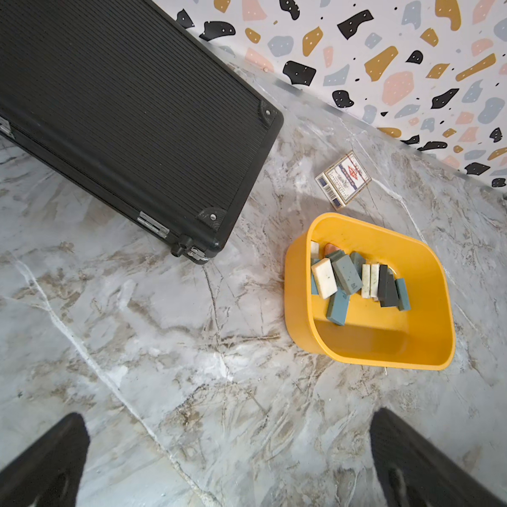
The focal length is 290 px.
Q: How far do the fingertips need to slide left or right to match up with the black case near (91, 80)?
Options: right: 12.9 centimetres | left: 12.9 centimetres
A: left: 12.9 centimetres
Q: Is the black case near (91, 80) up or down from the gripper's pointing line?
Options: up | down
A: up
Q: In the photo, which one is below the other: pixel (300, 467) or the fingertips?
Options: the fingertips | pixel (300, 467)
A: pixel (300, 467)
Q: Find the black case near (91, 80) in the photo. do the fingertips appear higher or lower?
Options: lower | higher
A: lower
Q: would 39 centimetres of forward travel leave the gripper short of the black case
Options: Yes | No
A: No
